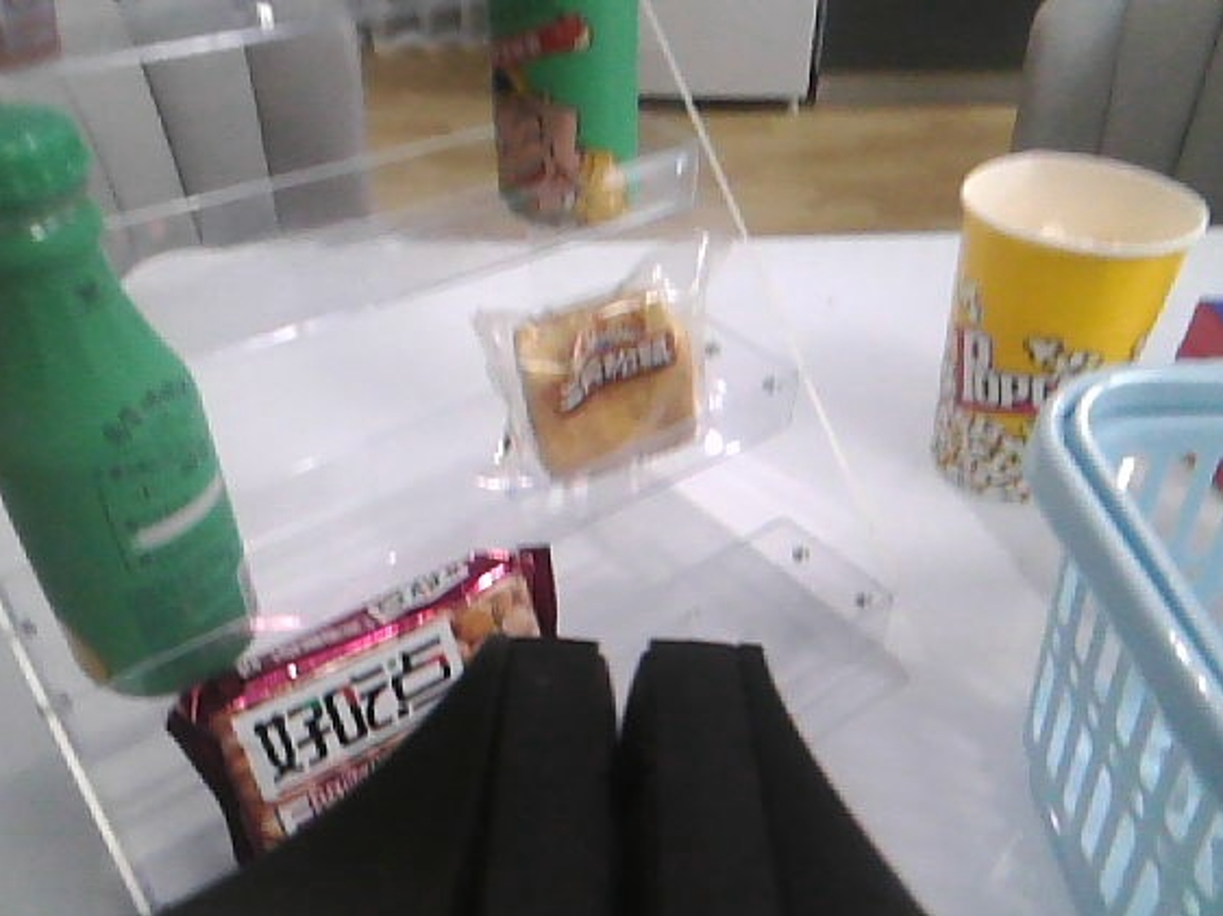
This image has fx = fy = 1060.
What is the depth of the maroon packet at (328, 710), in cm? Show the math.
True size ≈ 14.0 cm
Edges: (207, 783), (552, 576)
Size in the image = √((552 - 207)² + (783 - 576)²) = 402 px
Distance = focal length · true size / size in the image = 1060 · 14.0 / 402 = 36.9 cm
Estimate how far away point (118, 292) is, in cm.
31.9
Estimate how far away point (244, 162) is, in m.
1.60
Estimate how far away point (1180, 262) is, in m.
0.53
